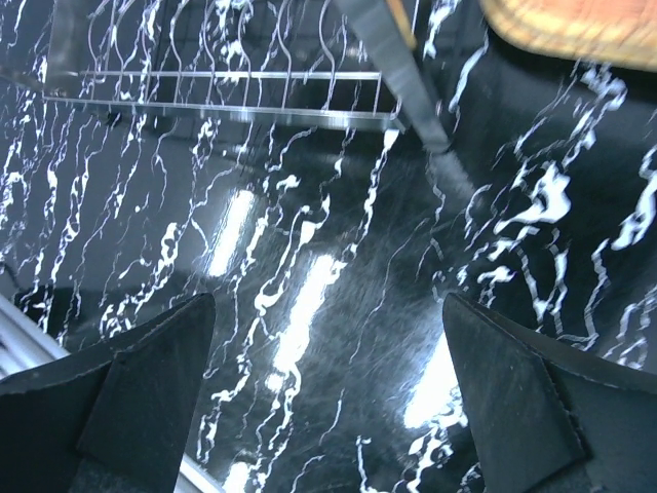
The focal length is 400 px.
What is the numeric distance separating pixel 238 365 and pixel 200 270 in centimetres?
9.9

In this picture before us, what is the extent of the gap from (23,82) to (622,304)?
20.64 inches

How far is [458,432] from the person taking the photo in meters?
0.294

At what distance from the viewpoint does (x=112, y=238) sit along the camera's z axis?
0.450 metres

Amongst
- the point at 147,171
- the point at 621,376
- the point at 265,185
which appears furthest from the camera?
the point at 147,171

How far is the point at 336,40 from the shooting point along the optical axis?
34.7 centimetres

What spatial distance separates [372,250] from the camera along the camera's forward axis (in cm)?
32.7

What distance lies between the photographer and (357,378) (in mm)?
326

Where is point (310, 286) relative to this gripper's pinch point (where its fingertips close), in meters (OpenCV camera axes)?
(-0.017, 0.011, 0.198)

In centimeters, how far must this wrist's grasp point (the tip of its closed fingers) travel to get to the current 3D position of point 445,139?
18.8

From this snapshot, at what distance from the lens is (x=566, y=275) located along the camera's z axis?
0.270 m

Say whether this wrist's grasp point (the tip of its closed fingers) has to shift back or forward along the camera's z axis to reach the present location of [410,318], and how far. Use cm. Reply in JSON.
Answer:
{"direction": "forward", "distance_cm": 16.2}

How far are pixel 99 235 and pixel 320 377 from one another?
0.311m

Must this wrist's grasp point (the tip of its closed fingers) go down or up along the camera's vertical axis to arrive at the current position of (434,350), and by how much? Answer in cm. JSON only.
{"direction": "down", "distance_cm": 5.6}

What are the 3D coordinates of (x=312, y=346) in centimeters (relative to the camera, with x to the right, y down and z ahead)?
(-1.7, 8.2, 34.4)

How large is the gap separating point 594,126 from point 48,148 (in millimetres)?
588

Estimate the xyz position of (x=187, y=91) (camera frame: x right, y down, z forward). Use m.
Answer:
(-0.150, -0.165, 0.414)

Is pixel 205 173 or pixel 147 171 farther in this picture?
pixel 147 171

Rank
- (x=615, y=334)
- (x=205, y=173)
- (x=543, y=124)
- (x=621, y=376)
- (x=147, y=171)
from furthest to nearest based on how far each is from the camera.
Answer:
(x=147, y=171) → (x=205, y=173) → (x=543, y=124) → (x=615, y=334) → (x=621, y=376)

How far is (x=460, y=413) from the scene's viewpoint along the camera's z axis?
0.294 m

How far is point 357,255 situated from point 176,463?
23.4 cm

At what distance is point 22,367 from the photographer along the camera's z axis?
19.96 inches

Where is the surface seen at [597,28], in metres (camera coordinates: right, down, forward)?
(0.158, -0.133, 0.237)

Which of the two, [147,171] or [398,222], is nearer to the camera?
[398,222]

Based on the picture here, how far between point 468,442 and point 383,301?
119mm

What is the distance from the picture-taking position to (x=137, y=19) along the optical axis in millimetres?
449

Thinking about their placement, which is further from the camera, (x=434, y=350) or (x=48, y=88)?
(x=48, y=88)
